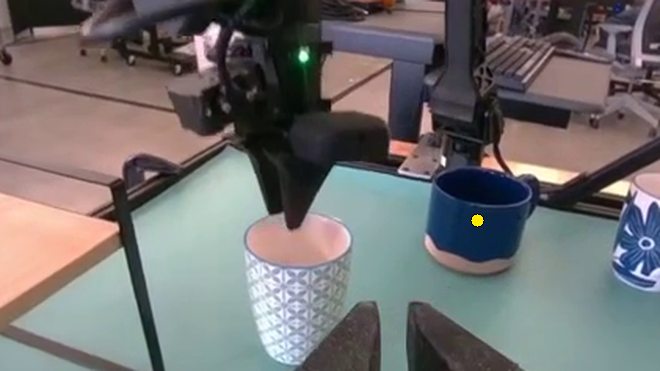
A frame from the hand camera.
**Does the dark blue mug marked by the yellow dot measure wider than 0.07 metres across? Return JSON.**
{"estimate": true}

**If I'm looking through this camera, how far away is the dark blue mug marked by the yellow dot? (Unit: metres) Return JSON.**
{"estimate_m": 0.515}

